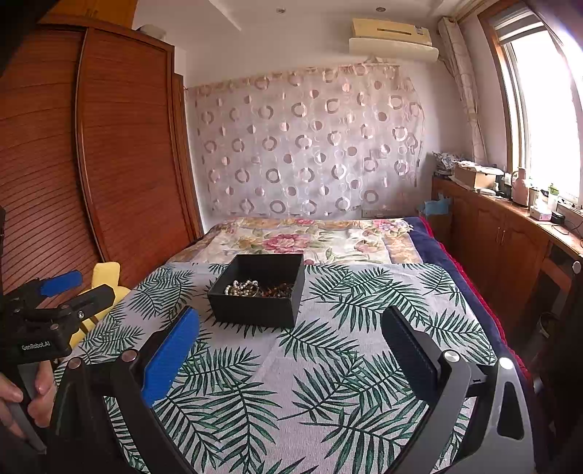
Can you tell how far the yellow plush toy at 106,273 is from the camera (cm)? Format: JSON
Answer: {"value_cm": 54}
If I'm looking through this camera, how far away is point 220,150 (cm)? Format: JSON
Answer: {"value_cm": 210}
Next, the distance between point 284,437 and the yellow plush toy at 106,273. (in cm) Format: JSON
Answer: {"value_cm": 71}
I'd like to know how much farther point 328,57 is than point 284,437 from where the camera is. (in cm) Format: JSON
Answer: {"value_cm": 140}
If you stretched a string from point 220,150 straight to the palm-leaf cloth at 292,383, how long would it be (cm)? Format: JSON
Answer: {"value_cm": 232}
